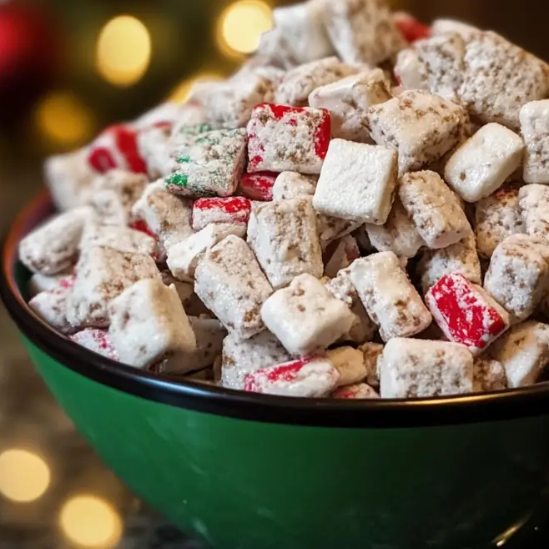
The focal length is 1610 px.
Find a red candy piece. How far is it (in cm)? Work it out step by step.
Location: (465, 312)
Opposite edges: (435, 284), (496, 339)
Apparent span = sqrt((496 - 435)^2 + (339 - 284)^2) = 82 px
True span ≈ 2.1 cm
Distance from the camera = focal length * true span / apparent span = 1610 * 2.1 / 82 = 41.2 cm
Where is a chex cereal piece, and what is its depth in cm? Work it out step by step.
Location: (502, 79)
Opposite edges: (465, 58), (545, 98)
Apparent span = sqrt((545 - 465)^2 + (98 - 58)^2) = 89 px
True span ≈ 2.6 cm
Distance from the camera = focal length * true span / apparent span = 1610 * 2.6 / 89 = 47.0 cm
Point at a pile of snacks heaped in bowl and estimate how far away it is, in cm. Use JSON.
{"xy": [378, 219], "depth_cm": 42.8}
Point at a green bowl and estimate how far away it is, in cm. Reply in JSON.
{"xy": [387, 453], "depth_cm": 39.0}
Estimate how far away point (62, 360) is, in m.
0.420
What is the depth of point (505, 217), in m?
0.444
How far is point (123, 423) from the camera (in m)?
0.417
